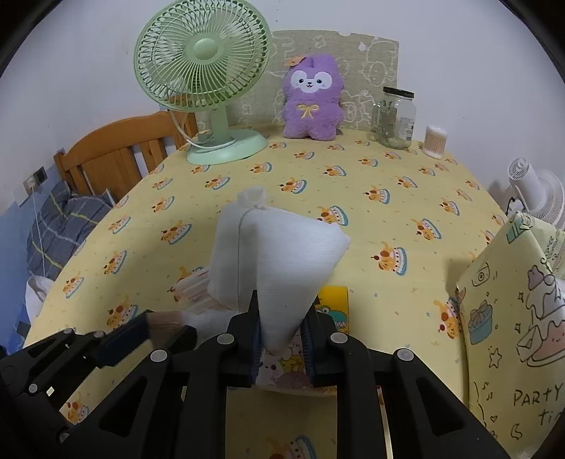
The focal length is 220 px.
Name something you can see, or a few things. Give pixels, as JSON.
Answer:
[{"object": "green fan", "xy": [201, 60]}, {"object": "party-print bag", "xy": [509, 317]}]

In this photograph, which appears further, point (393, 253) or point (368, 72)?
point (368, 72)

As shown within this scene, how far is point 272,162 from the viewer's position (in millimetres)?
350

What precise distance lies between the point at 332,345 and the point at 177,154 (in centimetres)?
50.6

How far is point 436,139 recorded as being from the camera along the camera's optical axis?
0.36 m

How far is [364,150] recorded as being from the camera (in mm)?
384

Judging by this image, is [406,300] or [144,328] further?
[406,300]

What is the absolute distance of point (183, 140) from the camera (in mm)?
547

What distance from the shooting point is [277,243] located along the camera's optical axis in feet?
0.32

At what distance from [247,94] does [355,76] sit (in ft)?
0.92

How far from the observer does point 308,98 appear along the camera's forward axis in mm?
376

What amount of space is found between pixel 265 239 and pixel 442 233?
225 mm

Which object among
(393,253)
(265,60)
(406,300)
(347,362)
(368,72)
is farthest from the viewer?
(368,72)

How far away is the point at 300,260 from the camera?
93mm

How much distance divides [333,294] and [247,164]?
28.8 cm

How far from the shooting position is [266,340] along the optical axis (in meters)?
0.09

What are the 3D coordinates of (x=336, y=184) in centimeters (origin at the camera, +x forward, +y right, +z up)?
(28.7, 7.7, 8.0)

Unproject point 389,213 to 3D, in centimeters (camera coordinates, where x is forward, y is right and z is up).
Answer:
(23.6, 13.0, 3.4)
